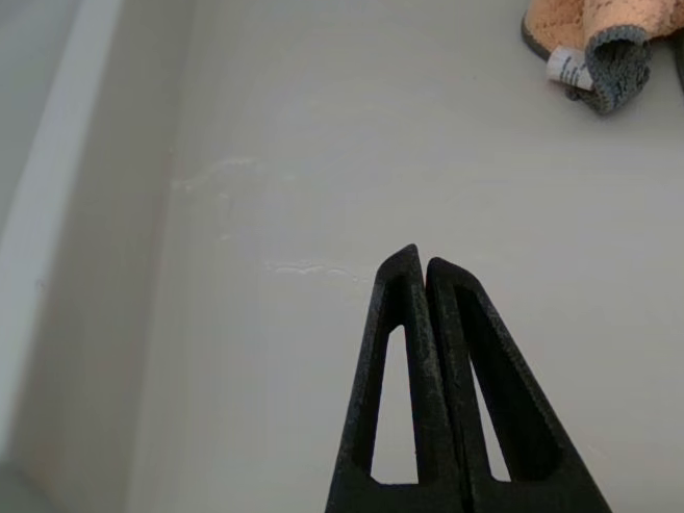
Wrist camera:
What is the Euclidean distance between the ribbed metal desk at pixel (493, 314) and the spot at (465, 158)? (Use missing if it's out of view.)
missing
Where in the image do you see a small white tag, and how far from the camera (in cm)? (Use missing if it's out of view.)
(567, 68), 26.7 centimetres
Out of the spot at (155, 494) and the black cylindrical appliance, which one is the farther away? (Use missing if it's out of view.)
missing
